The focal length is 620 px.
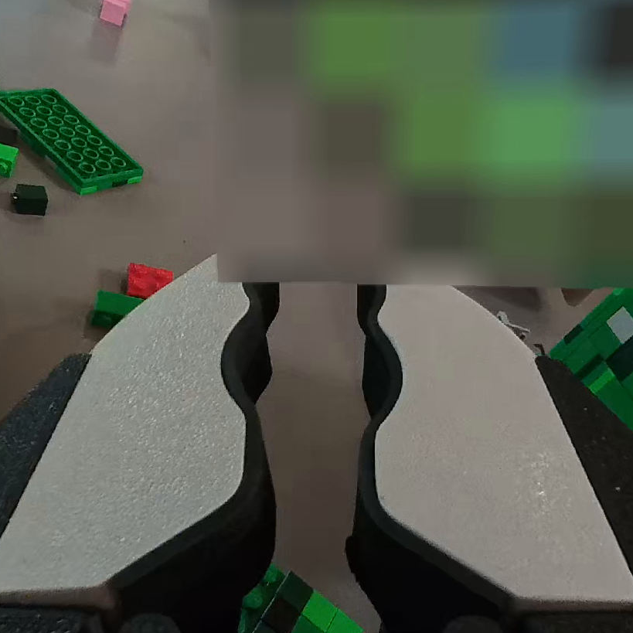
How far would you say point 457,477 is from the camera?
7.6cm

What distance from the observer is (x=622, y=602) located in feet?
0.208

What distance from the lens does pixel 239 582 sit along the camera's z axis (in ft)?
0.243

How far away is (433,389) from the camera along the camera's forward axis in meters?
0.088

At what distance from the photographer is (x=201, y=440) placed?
0.080 m

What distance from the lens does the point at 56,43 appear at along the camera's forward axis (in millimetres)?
329

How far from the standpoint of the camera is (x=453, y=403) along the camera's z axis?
3.39 inches
